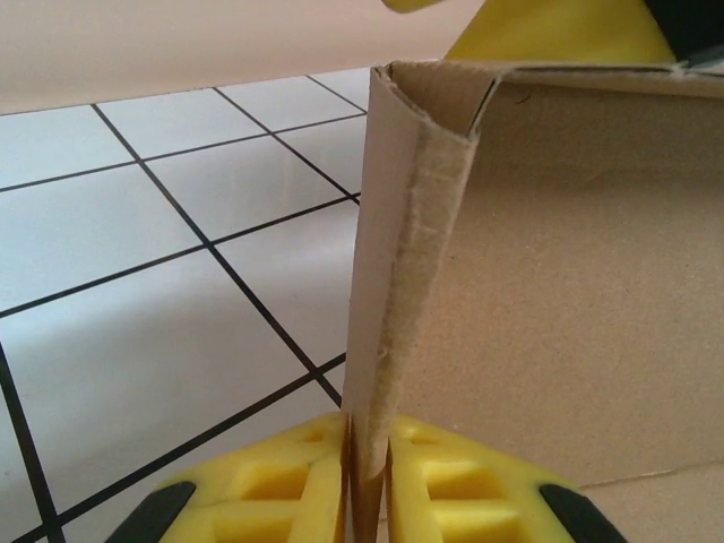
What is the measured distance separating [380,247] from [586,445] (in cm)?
14.4

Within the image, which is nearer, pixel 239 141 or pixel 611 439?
pixel 611 439

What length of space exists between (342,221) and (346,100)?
0.633 ft

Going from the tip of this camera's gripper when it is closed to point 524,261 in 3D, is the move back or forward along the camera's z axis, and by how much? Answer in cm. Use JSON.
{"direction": "forward", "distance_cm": 3.7}

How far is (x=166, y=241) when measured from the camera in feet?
0.784

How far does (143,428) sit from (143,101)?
0.292 meters

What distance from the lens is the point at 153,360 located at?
18.4 cm

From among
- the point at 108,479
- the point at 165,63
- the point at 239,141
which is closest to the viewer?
the point at 108,479

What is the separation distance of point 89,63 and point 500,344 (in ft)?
1.267

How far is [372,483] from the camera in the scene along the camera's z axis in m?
0.075

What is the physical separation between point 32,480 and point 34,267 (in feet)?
0.360

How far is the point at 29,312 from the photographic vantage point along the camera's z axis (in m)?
0.193

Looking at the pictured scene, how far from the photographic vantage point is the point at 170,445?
0.159 m

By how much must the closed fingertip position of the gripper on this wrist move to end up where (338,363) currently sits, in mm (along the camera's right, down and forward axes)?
(-11, 5, 102)

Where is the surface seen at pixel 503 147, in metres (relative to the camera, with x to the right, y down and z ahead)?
(0.036, -0.032, 0.112)

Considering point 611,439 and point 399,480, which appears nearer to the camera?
point 399,480

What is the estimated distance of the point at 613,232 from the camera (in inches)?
5.19

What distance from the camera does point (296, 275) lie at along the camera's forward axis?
23.3 cm

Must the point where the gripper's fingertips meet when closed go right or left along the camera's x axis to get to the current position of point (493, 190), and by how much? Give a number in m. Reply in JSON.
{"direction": "right", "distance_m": 0.034}

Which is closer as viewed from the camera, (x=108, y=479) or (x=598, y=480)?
(x=108, y=479)

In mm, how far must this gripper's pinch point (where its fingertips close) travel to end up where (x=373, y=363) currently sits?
33

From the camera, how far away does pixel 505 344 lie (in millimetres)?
141

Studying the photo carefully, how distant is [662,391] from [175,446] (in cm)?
17.8

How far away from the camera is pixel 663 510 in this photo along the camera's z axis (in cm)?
16.6

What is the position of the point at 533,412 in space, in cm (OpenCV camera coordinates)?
(6.0, 4.8, 15.4)

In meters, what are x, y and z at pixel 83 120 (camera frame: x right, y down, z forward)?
(-0.201, -0.112, 0.322)

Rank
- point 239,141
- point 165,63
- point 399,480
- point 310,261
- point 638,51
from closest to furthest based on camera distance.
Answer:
point 399,480, point 638,51, point 310,261, point 239,141, point 165,63
